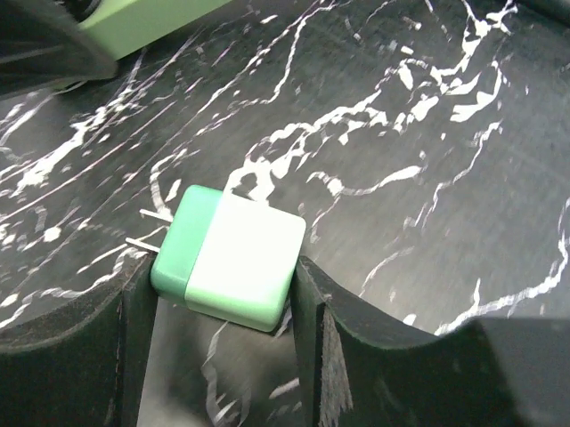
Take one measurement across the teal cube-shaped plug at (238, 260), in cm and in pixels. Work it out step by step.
Real size: about 4.5 cm
Edges: (165, 237), (291, 277)
Apparent size = sqrt((291 - 165)^2 + (277 - 237)^2) = 132 px
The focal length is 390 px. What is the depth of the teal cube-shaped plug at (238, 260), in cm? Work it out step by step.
Depth = focal length * real size / apparent size = 390 * 4.5 / 132 = 13.3 cm
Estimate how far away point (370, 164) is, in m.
0.18
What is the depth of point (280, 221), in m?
0.14
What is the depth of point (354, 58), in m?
0.20
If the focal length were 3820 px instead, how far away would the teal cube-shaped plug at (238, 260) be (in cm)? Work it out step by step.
Depth = focal length * real size / apparent size = 3820 * 4.5 / 132 = 130.2 cm
